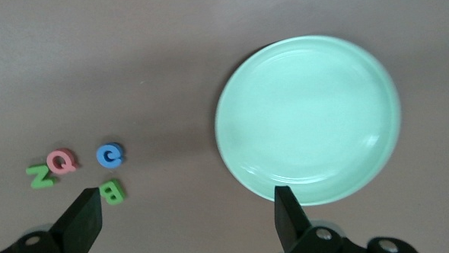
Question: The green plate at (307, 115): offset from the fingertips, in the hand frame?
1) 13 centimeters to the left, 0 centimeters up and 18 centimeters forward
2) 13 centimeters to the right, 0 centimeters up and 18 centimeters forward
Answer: 2)

